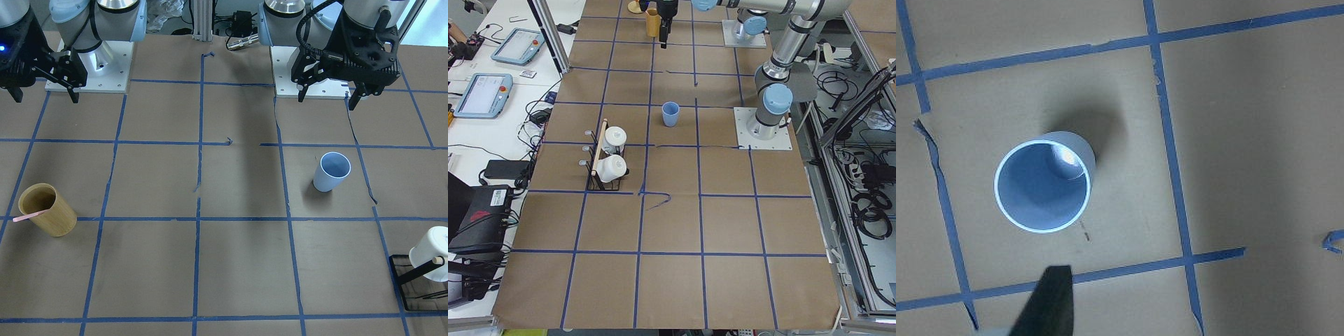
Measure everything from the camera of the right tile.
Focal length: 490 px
Are my fingertips within 80 cm of the cup seen at (1043, 185)?
=> yep
